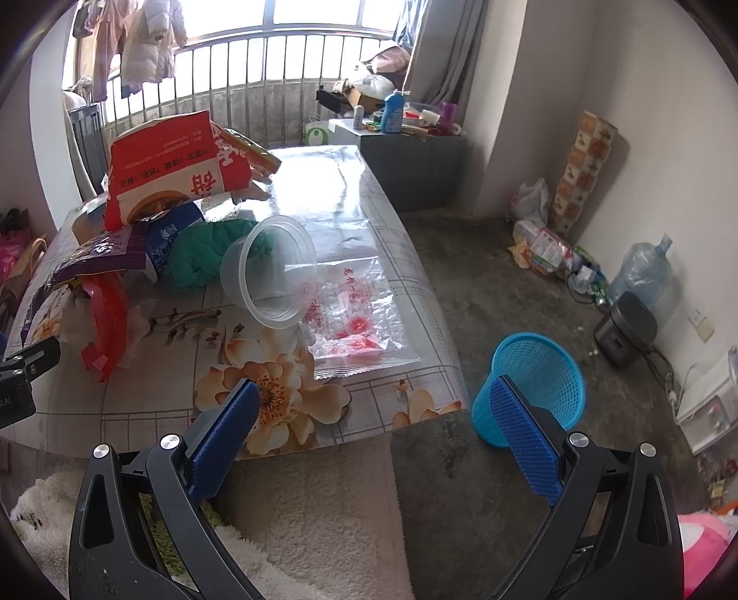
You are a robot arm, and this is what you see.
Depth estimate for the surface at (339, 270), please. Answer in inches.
11.1 inches.
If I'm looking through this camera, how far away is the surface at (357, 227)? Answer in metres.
0.342 metres.
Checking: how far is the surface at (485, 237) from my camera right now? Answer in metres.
1.275 metres.
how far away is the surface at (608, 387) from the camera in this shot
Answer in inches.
29.3 inches.
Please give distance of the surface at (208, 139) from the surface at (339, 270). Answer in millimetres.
187 millimetres.
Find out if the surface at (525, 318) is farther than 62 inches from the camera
No.
